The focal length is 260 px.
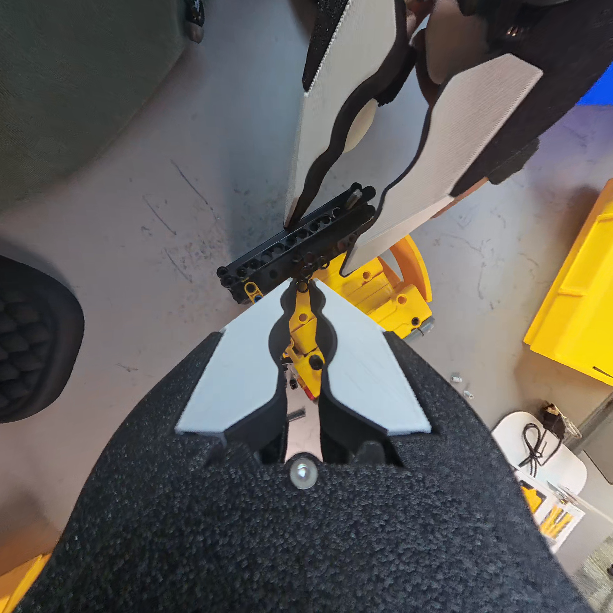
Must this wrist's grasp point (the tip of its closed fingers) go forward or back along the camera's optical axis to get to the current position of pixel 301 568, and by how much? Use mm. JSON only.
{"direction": "back", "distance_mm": 113}

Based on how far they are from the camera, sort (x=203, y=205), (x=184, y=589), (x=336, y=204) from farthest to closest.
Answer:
(x=203, y=205), (x=336, y=204), (x=184, y=589)

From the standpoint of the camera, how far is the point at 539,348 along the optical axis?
250 millimetres

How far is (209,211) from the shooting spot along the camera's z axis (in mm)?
218

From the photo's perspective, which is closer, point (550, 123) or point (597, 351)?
point (550, 123)

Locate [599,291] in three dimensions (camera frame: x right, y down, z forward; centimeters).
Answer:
(26.0, -1.3, 22.9)

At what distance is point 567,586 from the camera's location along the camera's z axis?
41 mm

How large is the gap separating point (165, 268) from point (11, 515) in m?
0.26

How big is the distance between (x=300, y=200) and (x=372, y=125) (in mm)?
152

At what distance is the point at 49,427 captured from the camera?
0.722 ft

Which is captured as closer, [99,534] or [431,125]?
[99,534]

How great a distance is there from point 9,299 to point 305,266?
217 millimetres

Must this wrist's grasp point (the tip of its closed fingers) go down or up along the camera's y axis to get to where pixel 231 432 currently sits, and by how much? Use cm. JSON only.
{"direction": "down", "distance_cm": 4.5}

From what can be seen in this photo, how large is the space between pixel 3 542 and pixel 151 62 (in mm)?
412

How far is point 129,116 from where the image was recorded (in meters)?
0.20

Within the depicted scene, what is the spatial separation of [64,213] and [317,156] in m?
0.21

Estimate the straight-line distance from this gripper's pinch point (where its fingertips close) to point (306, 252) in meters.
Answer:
0.02

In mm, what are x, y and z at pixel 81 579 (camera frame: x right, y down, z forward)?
(-34, 41, 39)

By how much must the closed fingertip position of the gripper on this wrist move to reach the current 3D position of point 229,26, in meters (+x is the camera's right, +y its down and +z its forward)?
(-0.061, -0.204, 0.049)

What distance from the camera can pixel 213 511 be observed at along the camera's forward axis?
0.151 feet

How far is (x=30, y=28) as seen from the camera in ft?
0.42

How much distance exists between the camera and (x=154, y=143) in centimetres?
20.4

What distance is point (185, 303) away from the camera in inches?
8.86

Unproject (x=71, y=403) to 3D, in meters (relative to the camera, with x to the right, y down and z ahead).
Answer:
(-0.201, 0.083, 0.221)

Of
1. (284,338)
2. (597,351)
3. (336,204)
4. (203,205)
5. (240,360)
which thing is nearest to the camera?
(240,360)

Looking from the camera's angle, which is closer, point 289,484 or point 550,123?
point 289,484

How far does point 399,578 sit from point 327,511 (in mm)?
13
